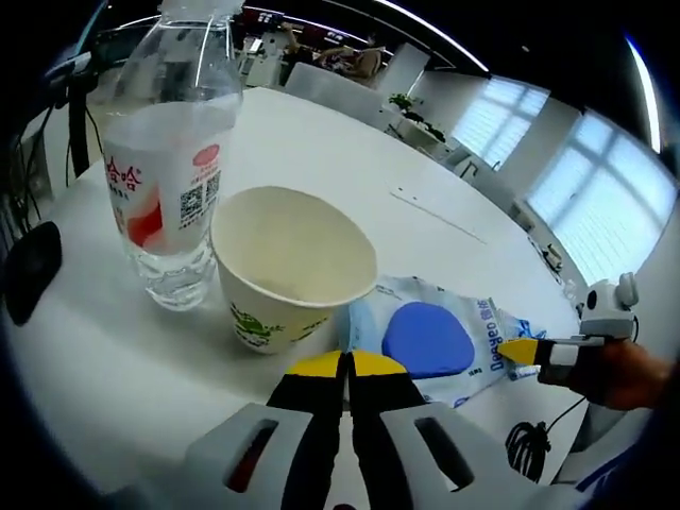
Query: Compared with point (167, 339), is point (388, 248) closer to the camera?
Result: Nope.
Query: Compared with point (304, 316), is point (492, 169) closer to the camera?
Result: Nope.
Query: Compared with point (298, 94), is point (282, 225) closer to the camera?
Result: Yep.
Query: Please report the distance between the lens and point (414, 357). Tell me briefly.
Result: Somewhere near 15.1cm.
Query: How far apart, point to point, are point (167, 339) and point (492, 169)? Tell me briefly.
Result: approx 364.2cm
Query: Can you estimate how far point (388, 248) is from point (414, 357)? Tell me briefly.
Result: Somewhere around 13.7cm.
